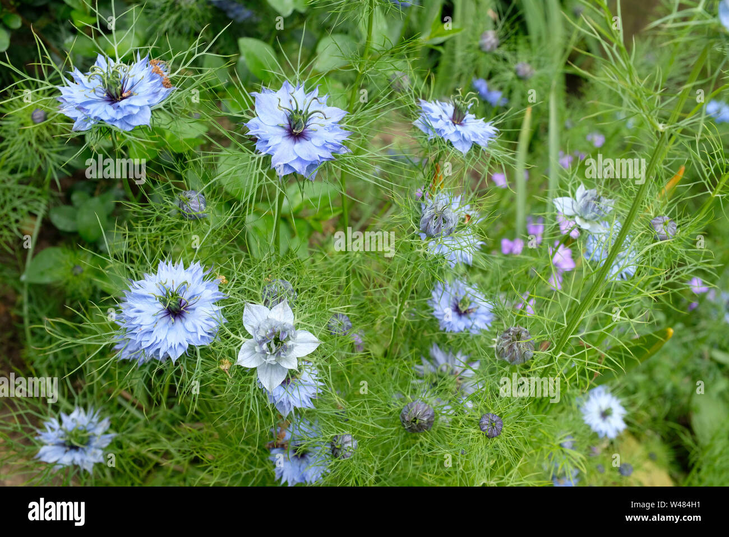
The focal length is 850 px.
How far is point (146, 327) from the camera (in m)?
0.343
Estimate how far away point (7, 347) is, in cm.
51.7
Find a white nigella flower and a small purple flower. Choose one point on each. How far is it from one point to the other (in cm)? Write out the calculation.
White nigella flower: pixel (273, 342), depth ≈ 33.7 cm
Small purple flower: pixel (296, 129), depth ≈ 34.6 cm
Difference in the image plane ≈ 8.7 cm
Depth difference = 34.6 - 33.7 = 0.9 cm
Total distance = sqrt(difference in the image plane^2 + depth difference^2) = sqrt(8.7^2 + 0.9^2) = 8.7 cm
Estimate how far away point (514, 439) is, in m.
0.407
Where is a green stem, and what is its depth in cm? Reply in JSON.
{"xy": [631, 213], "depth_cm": 32.8}
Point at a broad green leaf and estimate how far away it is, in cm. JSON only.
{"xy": [48, 266], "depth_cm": 48.2}
